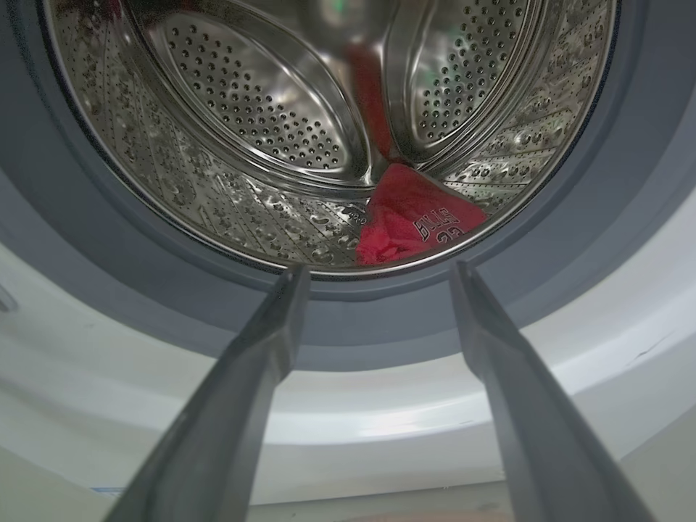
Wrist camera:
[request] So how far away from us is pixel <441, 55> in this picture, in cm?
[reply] About 50.5 centimeters
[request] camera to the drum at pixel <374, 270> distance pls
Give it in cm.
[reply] About 30.6 centimeters
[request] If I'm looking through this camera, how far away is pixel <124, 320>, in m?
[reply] About 0.222 meters
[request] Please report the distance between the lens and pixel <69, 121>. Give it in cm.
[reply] About 21.3 centimeters
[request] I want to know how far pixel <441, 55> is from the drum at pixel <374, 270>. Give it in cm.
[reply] About 38.8 centimeters
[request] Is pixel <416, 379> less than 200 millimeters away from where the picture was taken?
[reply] No
